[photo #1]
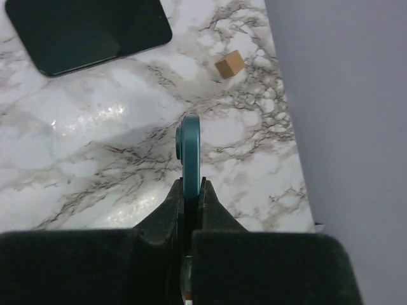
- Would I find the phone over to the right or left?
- left
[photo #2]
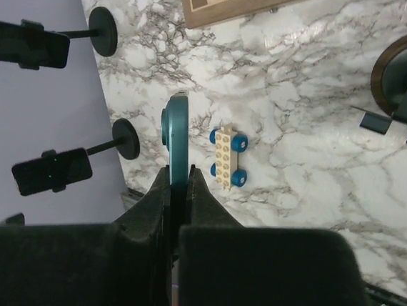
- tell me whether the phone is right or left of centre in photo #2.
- left
